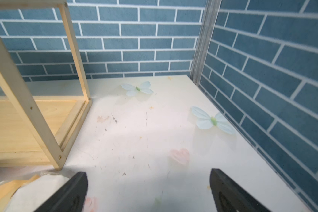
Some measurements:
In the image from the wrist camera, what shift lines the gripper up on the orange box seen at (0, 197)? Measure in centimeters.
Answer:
left: 16.7 centimeters and down: 6.8 centimeters
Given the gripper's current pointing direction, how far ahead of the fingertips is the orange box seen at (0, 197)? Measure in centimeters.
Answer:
2.2 centimeters
